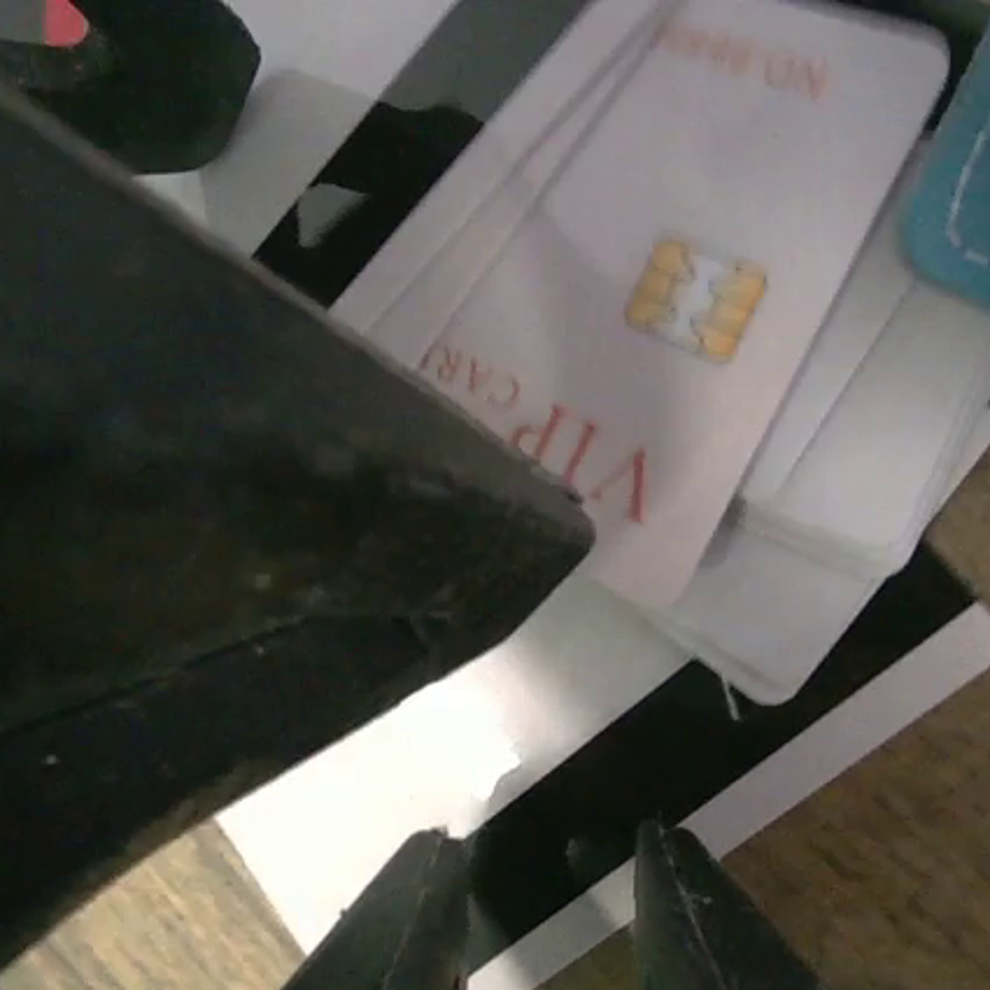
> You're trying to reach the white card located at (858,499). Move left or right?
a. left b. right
b. right
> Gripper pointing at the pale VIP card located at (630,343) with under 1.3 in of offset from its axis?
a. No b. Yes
a. No
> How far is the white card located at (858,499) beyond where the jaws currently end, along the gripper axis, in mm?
8 mm
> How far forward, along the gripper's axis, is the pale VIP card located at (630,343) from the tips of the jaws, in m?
0.018 m
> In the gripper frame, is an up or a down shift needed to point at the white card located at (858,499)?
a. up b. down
a. up
